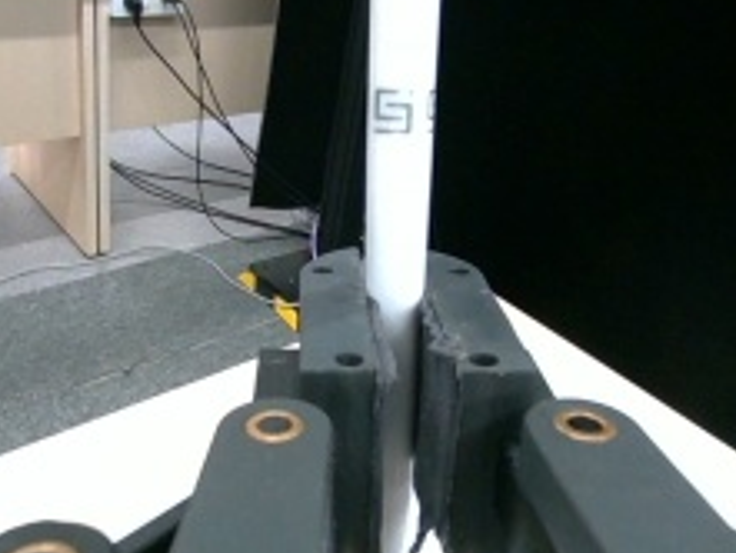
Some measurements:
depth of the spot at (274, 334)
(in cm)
163.8
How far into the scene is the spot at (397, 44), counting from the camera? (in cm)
8.5
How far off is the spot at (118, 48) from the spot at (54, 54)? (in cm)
13.6
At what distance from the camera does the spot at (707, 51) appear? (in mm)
1094
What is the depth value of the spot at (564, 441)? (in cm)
6.9
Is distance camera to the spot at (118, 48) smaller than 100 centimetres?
no
